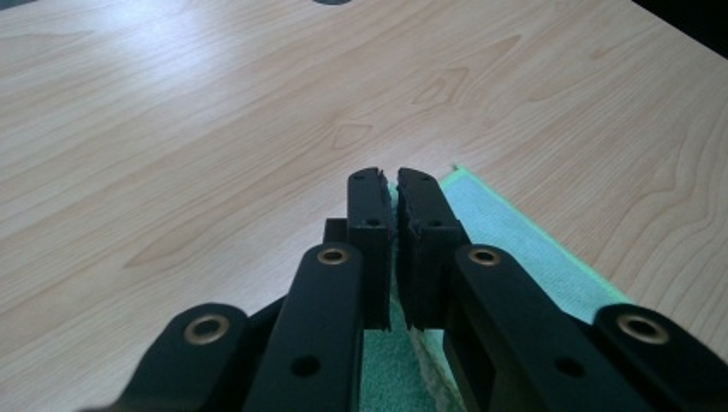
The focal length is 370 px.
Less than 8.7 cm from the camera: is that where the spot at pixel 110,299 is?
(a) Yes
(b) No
b
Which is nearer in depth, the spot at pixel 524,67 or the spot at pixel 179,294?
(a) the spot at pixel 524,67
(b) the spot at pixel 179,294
b
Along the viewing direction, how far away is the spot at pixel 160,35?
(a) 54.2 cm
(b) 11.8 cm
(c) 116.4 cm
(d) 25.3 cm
d
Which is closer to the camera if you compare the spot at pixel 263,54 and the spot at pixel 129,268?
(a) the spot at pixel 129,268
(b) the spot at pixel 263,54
a
